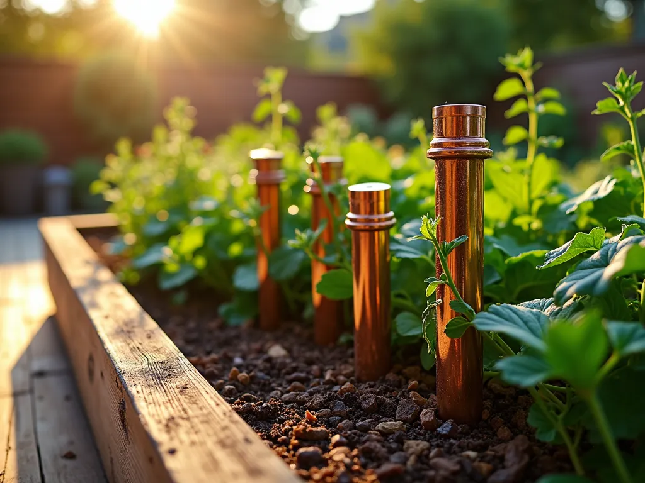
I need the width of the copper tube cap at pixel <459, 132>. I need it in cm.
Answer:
around 4.0 cm
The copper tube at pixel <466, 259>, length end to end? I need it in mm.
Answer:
around 220 mm
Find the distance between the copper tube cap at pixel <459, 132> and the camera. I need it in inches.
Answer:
around 25.1 in
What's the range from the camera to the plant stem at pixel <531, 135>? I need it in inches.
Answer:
around 34.1 in
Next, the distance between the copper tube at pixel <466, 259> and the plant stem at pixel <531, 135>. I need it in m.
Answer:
around 0.255 m
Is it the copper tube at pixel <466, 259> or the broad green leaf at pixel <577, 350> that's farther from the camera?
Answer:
the copper tube
